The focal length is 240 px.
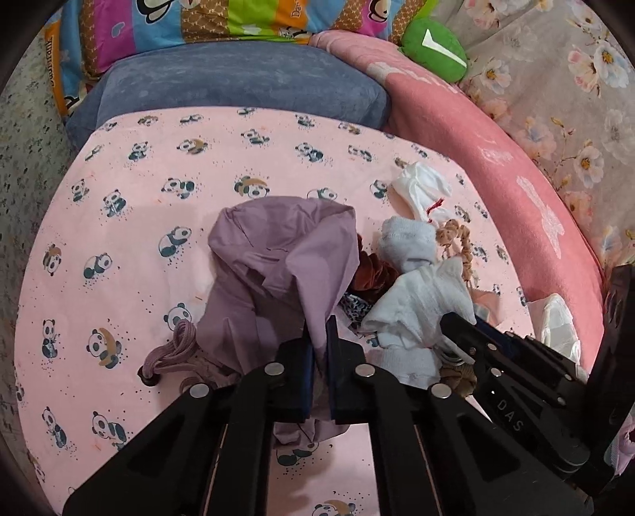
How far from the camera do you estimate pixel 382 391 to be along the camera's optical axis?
0.219ft

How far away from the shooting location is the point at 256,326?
0.126m

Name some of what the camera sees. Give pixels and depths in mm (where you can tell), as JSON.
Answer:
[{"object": "lilac garment", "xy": [278, 269]}, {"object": "white sock", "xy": [421, 302], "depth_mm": 167}, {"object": "dark red scrunchie", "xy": [371, 274], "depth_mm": 161}]

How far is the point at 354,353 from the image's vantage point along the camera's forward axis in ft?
0.297

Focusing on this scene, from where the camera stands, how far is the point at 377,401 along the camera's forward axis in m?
0.062

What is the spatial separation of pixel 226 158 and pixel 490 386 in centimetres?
29.5

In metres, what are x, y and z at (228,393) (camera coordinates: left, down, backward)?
(0.032, 0.045, -0.070)

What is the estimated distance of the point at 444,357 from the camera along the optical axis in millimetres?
174

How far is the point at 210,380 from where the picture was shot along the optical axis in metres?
0.127

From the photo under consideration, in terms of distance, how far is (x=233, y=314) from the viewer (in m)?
0.129

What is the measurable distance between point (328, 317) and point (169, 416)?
0.080 metres

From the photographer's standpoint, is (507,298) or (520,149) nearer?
(507,298)

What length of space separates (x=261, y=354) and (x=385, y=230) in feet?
0.499

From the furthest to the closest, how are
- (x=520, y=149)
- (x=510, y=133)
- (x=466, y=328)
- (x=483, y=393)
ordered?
(x=510, y=133) → (x=520, y=149) → (x=466, y=328) → (x=483, y=393)

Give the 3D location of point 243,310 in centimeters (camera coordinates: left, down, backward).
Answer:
(4.4, 2.8, -13.0)

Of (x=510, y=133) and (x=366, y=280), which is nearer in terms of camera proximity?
(x=366, y=280)

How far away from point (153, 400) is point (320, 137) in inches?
13.22

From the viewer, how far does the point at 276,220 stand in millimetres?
142
